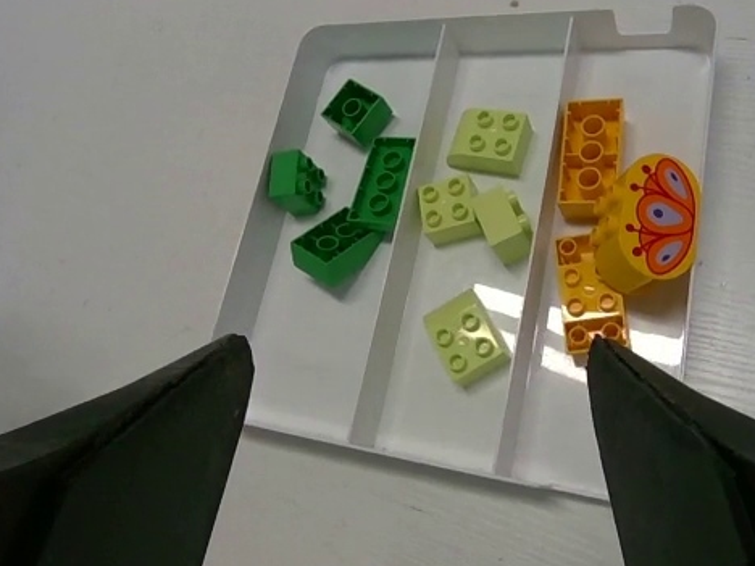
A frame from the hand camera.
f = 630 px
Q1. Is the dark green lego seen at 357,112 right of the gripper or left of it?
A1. left

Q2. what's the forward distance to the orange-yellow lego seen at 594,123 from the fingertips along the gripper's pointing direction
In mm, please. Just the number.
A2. 212

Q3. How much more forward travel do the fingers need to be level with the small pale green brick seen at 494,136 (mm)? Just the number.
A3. 220

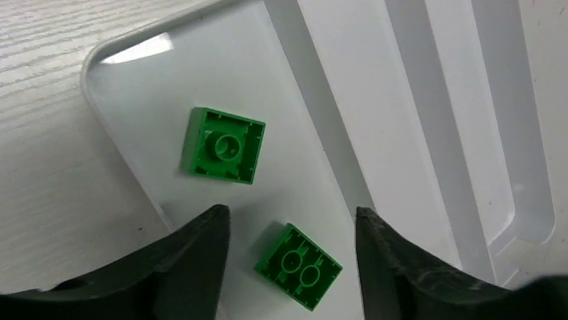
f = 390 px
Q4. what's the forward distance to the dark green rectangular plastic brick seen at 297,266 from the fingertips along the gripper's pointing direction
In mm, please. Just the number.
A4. 15

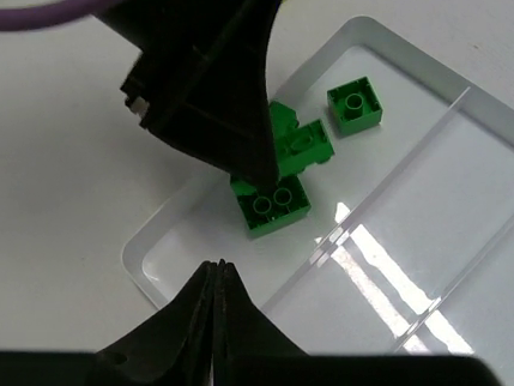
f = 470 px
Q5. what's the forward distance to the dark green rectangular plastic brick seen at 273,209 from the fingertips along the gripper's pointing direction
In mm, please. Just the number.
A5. 142

